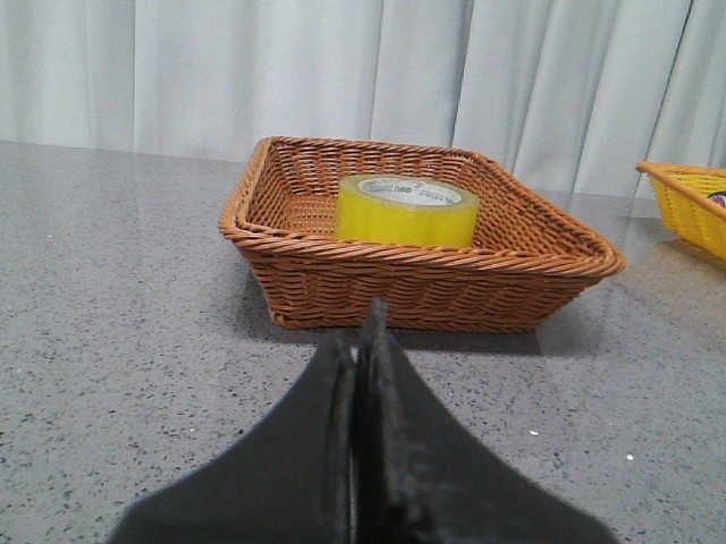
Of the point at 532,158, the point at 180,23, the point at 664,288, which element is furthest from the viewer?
the point at 532,158

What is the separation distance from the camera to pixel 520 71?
0.750m

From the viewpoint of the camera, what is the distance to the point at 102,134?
29.08 inches

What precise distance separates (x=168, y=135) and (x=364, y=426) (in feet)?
2.366

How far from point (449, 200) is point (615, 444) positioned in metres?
0.233

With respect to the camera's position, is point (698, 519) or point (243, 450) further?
point (698, 519)

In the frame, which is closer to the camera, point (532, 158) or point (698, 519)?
point (698, 519)

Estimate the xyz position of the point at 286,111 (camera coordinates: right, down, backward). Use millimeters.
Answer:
(-104, -182, -748)

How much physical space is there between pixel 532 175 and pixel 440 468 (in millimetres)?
785

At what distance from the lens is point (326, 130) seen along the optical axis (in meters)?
0.761

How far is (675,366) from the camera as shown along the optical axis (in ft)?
1.139

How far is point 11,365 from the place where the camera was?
0.278m

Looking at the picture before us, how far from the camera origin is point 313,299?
322 millimetres

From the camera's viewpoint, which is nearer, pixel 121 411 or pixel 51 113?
pixel 121 411

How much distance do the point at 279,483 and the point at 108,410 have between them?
8.75 inches

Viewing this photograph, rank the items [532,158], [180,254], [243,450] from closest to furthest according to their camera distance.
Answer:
[243,450] → [180,254] → [532,158]

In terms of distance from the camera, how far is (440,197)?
462mm

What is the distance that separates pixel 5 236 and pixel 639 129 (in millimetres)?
769

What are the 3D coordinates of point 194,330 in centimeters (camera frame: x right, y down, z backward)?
(-9.9, 4.9, -32.8)

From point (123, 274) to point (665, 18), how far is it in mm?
735

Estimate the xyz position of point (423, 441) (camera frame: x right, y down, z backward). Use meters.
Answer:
(0.008, 0.026, -0.075)

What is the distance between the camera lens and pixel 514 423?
27.6 cm

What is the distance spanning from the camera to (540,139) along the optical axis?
0.788m
